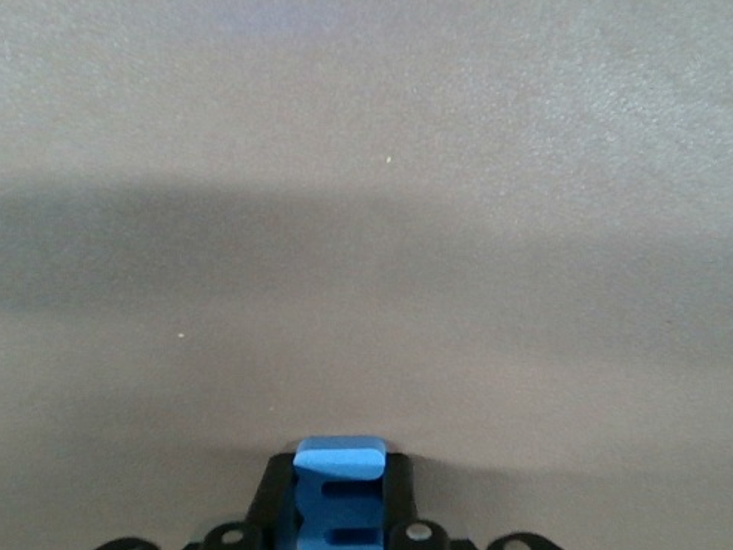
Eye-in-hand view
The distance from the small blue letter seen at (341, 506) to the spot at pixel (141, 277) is 7.9 centimeters.
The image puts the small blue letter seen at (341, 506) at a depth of 14.9 centimeters.
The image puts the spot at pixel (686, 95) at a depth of 13.9 centimeters.
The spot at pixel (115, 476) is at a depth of 15.9 centimeters.
